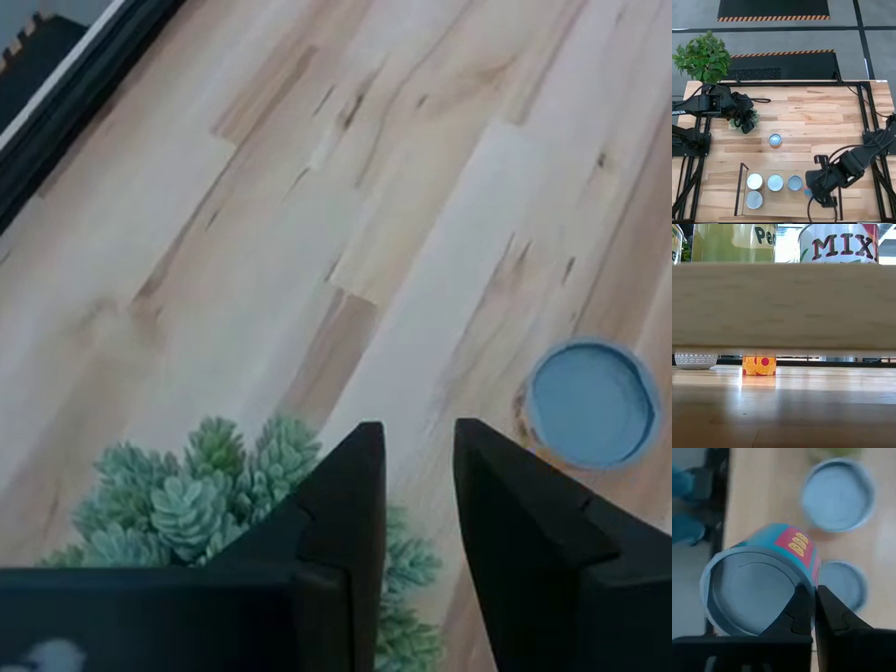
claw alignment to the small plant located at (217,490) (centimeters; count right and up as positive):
[-5.6, -5.3]
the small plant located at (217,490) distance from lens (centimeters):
19.0
